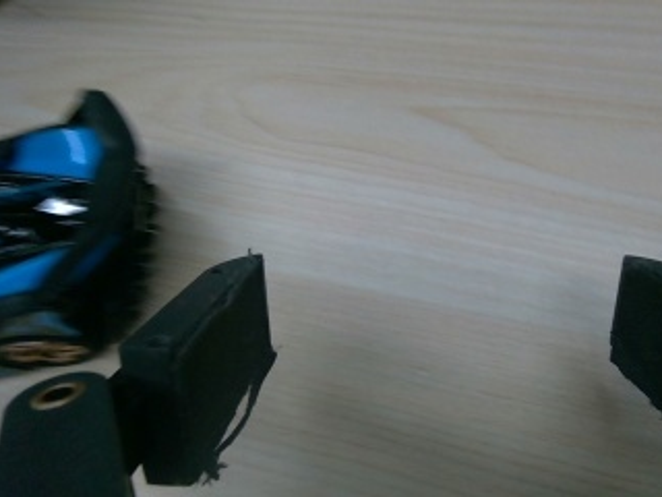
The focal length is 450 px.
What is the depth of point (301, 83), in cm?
17.1
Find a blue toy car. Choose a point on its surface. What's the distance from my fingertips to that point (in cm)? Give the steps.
Where the fingertips would meet: at (436, 274), depth ≈ 11.2 cm
Blue toy car: at (58, 191), depth ≈ 11.9 cm
Forward = object depth − fingertip depth = 11.9 − 11.2 = 0.7 cm
Right of the fingertips ≈ -10.0 cm
Down from the fingertips ≈ -2.2 cm
Total distance = √(forward² + right² + down²) = √(0.7² + (-10.0)² + (-2.2)²) = 10.3 cm
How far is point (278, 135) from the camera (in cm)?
15.9
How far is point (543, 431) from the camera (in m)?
0.105
